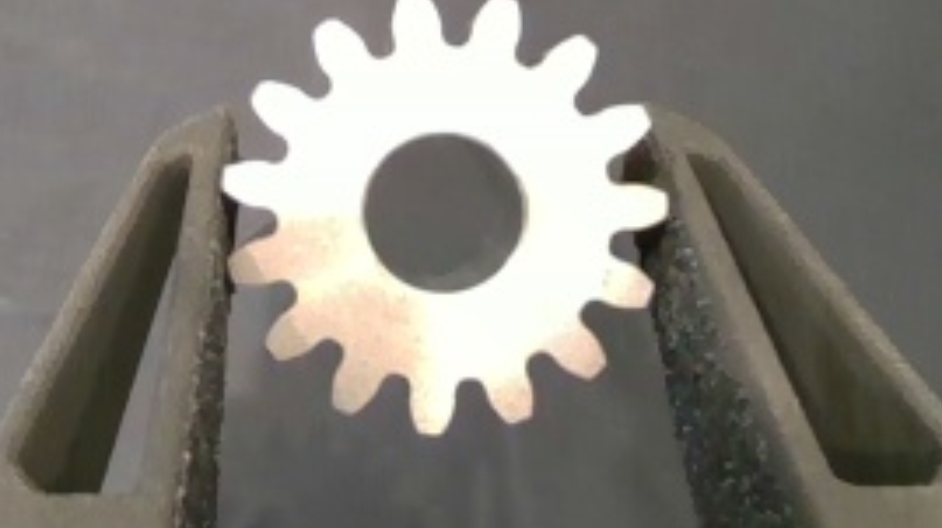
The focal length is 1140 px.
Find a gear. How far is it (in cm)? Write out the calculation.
Location: (435, 337)
Endpoints: (277, 223), (661, 192)
Size in pixels = sqrt((661 - 277)^2 + (223 - 192)^2) = 385 px
Physical size: about 3.6 cm
Distance = focal length * physical size / size in pixels = 1140 * 3.6 / 385 = 10.7 cm
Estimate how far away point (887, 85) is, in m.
0.201
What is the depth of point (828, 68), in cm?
20.2
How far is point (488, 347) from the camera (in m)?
0.107
